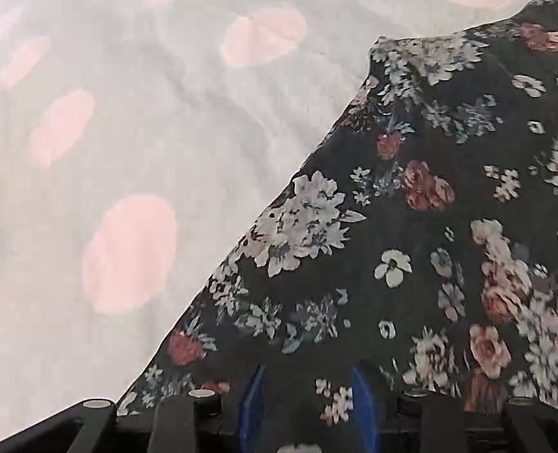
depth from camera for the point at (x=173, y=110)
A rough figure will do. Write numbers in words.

thirty-four centimetres

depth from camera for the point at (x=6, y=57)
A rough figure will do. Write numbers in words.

forty-seven centimetres

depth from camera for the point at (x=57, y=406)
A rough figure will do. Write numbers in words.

twenty-five centimetres

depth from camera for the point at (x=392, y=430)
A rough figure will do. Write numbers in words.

nine centimetres

